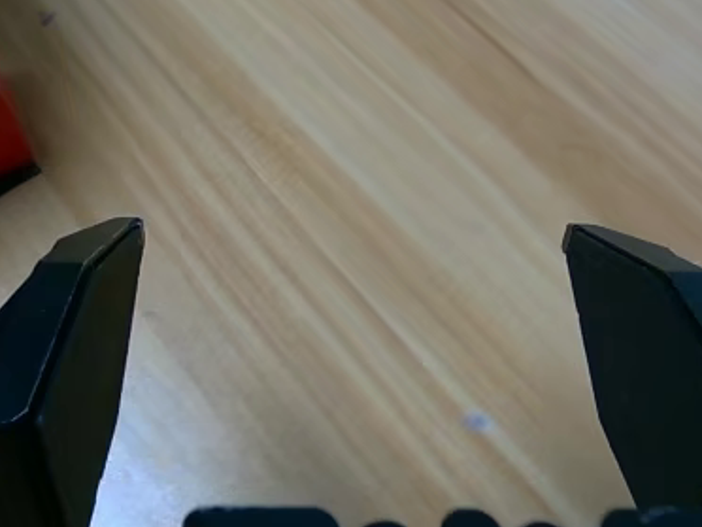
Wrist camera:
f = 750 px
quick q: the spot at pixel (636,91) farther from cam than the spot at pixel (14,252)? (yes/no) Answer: yes
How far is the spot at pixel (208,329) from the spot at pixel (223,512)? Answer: Just about 158 millimetres.
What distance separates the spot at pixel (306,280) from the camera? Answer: About 228 millimetres.
